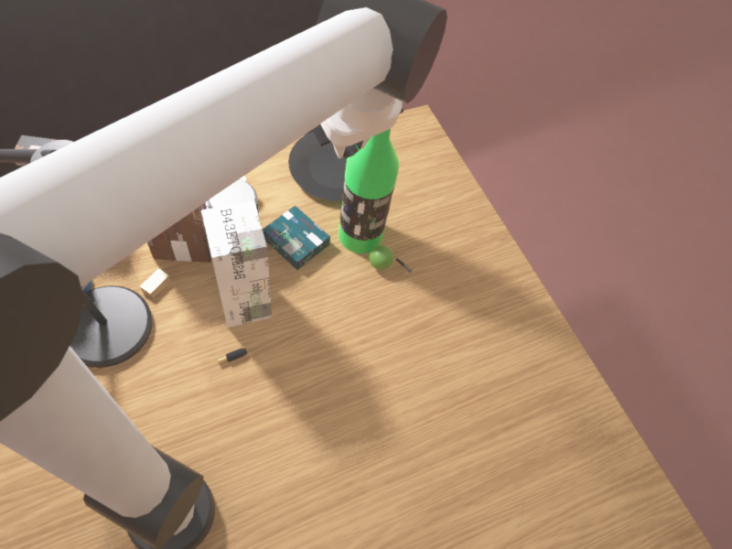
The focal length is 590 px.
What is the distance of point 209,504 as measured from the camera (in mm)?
734

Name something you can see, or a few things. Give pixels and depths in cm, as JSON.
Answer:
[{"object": "plug", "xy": [232, 355], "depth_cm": 85.8}, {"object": "box", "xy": [296, 237], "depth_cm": 95.5}, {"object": "block", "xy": [156, 283], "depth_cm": 89.7}]

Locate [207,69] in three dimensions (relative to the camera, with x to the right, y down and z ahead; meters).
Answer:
(-0.352, -0.455, 1.304)

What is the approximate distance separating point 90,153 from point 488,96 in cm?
221.4

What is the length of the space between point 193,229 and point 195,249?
0.06 meters

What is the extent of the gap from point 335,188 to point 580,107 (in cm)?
166.3

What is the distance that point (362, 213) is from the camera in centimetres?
88.7

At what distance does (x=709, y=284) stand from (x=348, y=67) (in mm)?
1949

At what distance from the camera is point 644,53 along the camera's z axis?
255.3cm

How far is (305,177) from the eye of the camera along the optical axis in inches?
40.91

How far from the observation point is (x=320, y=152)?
1080mm

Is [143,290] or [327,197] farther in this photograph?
[327,197]

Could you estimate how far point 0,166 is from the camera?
1.29 m

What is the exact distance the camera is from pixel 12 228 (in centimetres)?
24.7

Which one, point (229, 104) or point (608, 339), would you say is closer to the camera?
point (229, 104)

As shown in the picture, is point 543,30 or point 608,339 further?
point 543,30

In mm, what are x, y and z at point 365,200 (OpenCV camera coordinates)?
(-1, -108, 859)

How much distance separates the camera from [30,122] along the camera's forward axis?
1.23 meters
